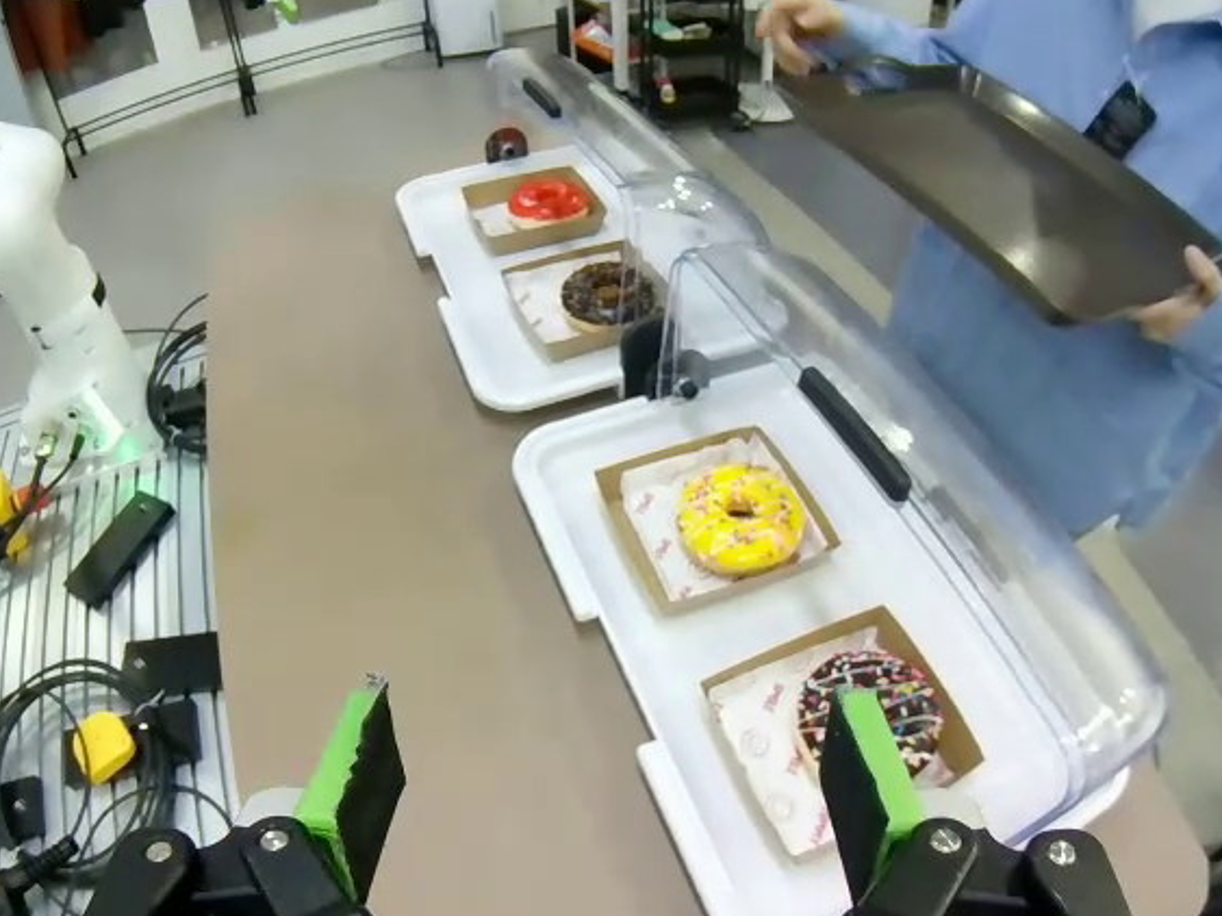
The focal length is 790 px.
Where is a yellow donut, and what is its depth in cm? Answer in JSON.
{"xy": [741, 511], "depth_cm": 56.9}
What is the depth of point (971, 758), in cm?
41.4
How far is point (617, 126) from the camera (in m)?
0.65
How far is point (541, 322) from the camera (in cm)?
75.8
